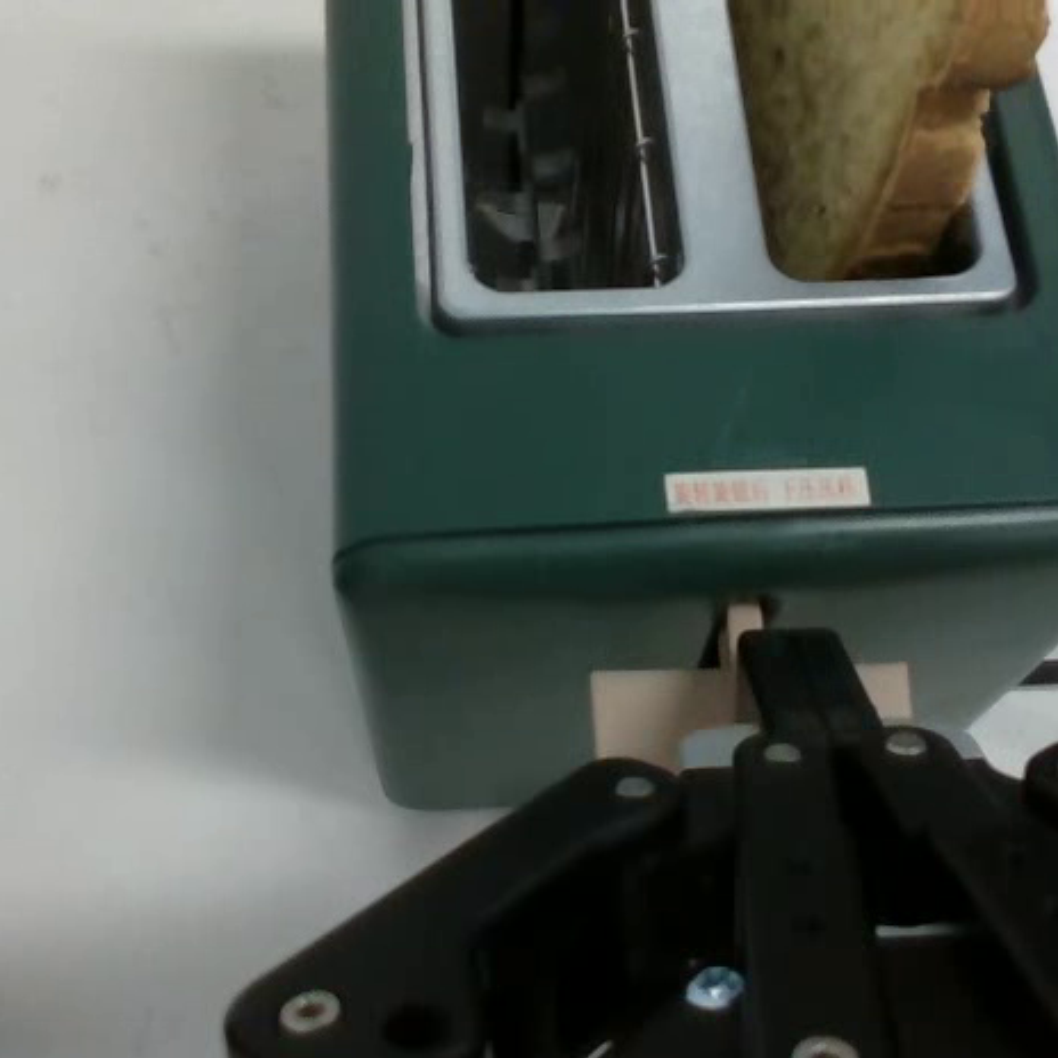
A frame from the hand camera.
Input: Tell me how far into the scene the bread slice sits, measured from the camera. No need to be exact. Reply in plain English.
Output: Looks like 23 cm.
